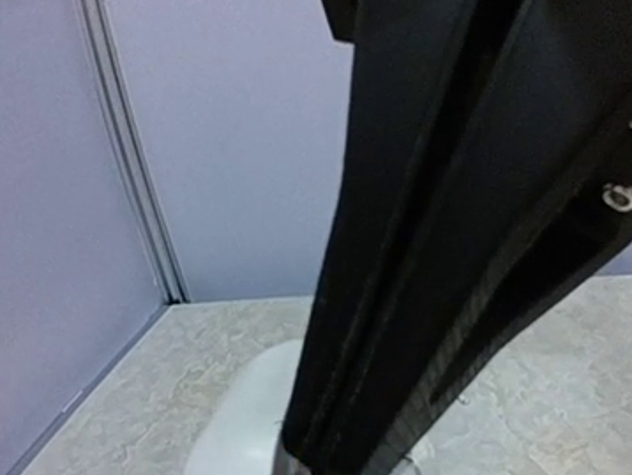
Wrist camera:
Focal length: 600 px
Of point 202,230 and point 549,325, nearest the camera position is point 549,325.
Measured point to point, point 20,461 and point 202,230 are 43.3 centimetres apart.
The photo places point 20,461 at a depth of 60.9 centimetres.
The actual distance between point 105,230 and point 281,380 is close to 79.7 centimetres.
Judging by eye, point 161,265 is 93.0 centimetres from the camera.
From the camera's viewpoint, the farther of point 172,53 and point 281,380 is point 172,53.
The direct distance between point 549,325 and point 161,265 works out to 59.3 centimetres.
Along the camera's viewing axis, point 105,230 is 82.8 centimetres out.
